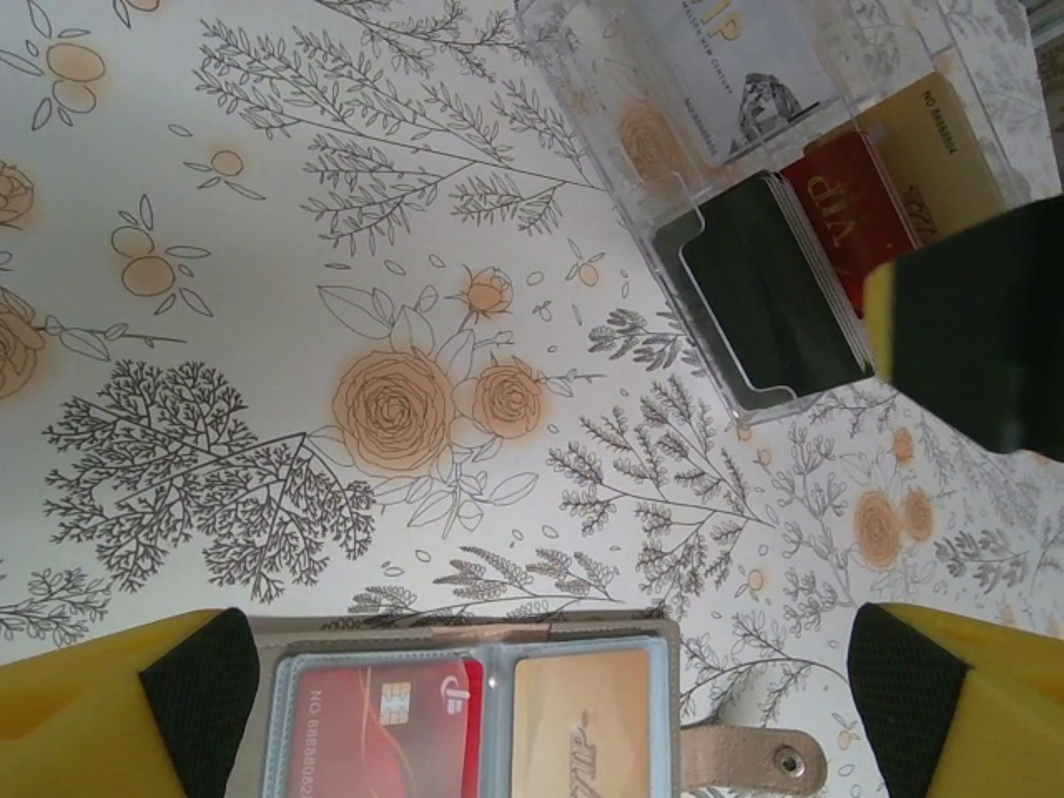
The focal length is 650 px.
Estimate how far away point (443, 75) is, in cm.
23.7
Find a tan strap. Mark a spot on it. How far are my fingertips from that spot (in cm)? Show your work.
Where the fingertips would meet: at (550, 637), depth ≈ 9.4 cm
Tan strap: at (757, 763), depth ≈ 23.8 cm
Ahead = object depth − fingertip depth = 23.8 − 9.4 = 14.4 cm
Right of the fingertips ≈ 8.0 cm
Down from the fingertips ≈ 10.1 cm
Distance = √(ahead² + right² + down²) = √(14.4² + 8.0² + 10.1²) = 19.3 cm
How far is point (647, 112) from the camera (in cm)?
29.3
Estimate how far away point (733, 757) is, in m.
0.240
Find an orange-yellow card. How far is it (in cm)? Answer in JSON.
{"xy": [581, 725], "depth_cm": 21.1}
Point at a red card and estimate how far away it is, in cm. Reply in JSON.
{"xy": [374, 725], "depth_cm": 17.6}
